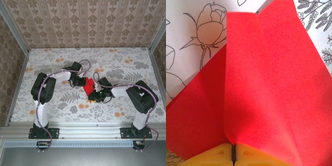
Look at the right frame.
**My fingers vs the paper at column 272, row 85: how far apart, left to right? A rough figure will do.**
right by 2 centimeters

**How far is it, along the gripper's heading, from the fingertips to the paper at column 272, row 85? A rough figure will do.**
2 centimeters

